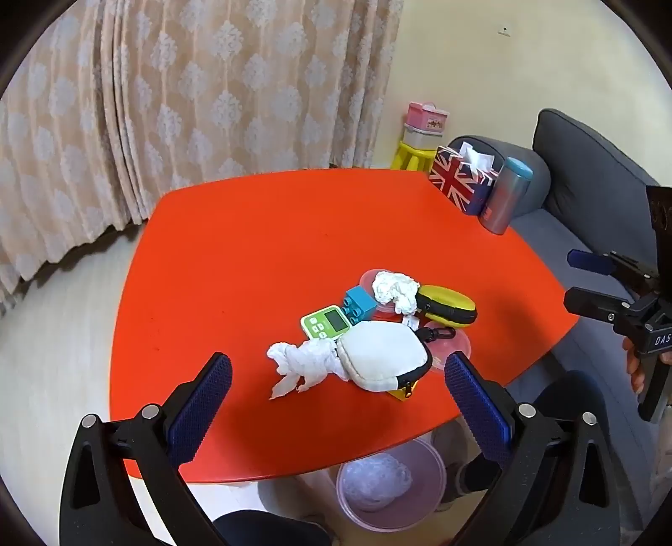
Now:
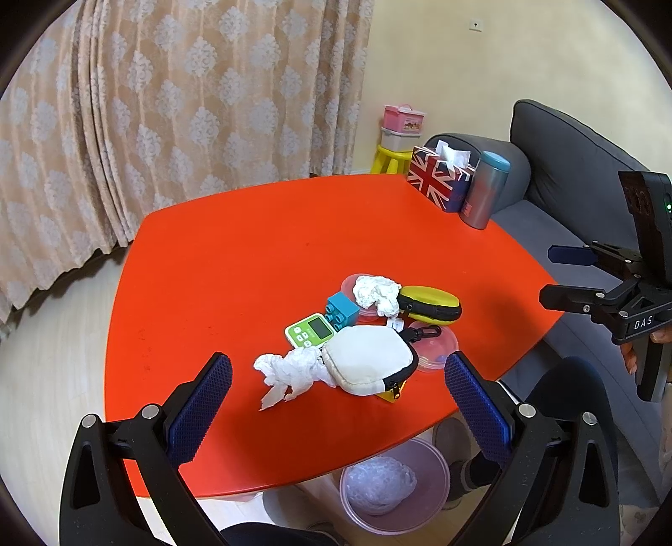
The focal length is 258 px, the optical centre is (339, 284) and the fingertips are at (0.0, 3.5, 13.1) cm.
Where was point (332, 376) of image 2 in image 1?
[345, 370]
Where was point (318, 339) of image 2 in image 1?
[333, 331]
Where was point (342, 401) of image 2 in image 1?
[354, 396]
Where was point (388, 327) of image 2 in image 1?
[404, 325]
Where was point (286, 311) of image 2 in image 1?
[302, 301]
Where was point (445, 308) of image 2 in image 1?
[461, 311]
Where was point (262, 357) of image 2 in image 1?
[276, 345]
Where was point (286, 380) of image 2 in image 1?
[300, 371]
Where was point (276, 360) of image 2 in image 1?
[290, 349]
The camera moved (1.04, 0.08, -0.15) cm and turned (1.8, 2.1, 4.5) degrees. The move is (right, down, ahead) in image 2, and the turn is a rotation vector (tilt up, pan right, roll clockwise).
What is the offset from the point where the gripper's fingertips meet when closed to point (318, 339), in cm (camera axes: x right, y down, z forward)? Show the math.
Match in image 1: (333, 331)
Lens distortion: small
Corrected for the turn = (333, 331) rotated by (-1.8, -2.1, -4.5) degrees = (328, 340)
Parallax in x = 328 - 318 = 10 px
Pixels from centre = 328 - 339 = -11 px
Depth = (focal length * move right - pixels from centre * move ahead) / parallax = (258 * 1.04 - (-11) * (-0.15)) / 10 = (268.32 - 1.65) / 10 = 266.67 / 10 = 26.7 cm
Right of the camera = (x - centre x) * depth / focal length = (318 - 339) * 26.7 / 258 = -2.2 cm
Down from the camera = (y - centre y) * depth / focal length = (339 - 284) * 26.7 / 258 = 5.7 cm
From the fingertips = (right, down, depth) - fingertips = (-2.2, 5.7, 26.7) - (0.0, 3.5, 13.1) = (-2.2, 2.2, 13.6) cm
If I closed now, would that point be between the fingertips? no
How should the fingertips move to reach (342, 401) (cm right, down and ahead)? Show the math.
Match in image 1: (354, 396)
Lens distortion: too large to triangulate
Depth by eye ≈ 22.5 cm
Right of the camera ≈ 0.3 cm
Down from the camera ≈ 11.0 cm
From the fingertips = (right, down, depth) - fingertips = (0.3, 11.0, 22.5) - (0.0, 3.5, 13.1) = (0.3, 7.5, 9.4) cm
If I closed now, would that point be between the fingertips? no
